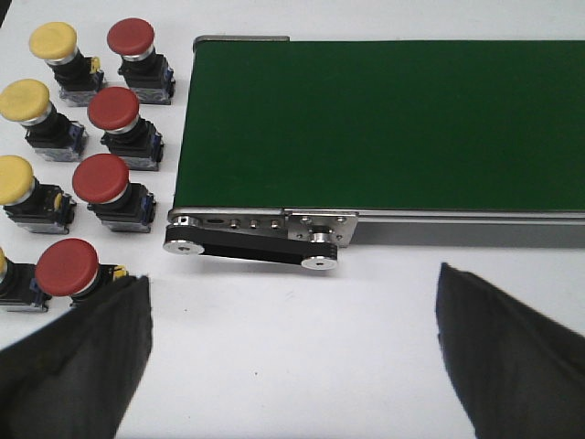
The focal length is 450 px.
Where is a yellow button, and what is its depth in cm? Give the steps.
Pixel: (53, 40)
Edge pixels: (29, 41), (76, 41)
Apparent size = 76 - 29 = 47 px
Real size ≈ 3.7 cm
Depth = focal length × real size / apparent size = 450 × 3.7 / 47 = 35.4 cm
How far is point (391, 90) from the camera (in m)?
0.347
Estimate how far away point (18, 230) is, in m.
0.378
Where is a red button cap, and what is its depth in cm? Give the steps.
Pixel: (131, 37)
Edge pixels: (107, 37), (154, 37)
Apparent size = 154 - 107 = 47 px
Real size ≈ 3.7 cm
Depth = focal length × real size / apparent size = 450 × 3.7 / 47 = 35.4 cm
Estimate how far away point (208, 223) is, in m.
0.315
